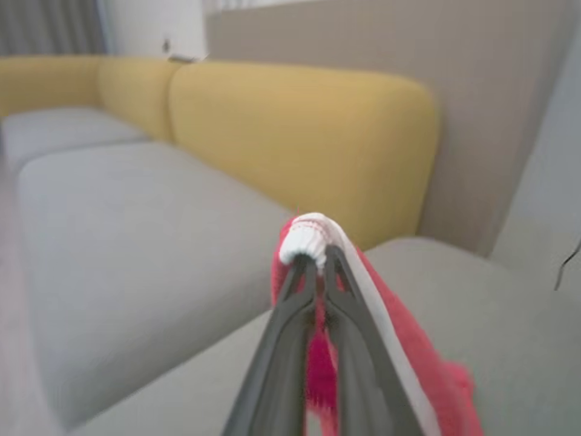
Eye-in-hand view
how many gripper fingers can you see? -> Two gripper fingers are visible.
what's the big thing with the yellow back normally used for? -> Sitting on.
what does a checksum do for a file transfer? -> It lets you check that the data wasn't corrupted or changed on the way.
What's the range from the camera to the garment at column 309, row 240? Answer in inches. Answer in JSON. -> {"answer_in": 3.9}
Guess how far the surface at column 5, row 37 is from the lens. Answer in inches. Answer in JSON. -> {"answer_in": 95.8}
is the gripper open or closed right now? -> Closed, or nearly so.
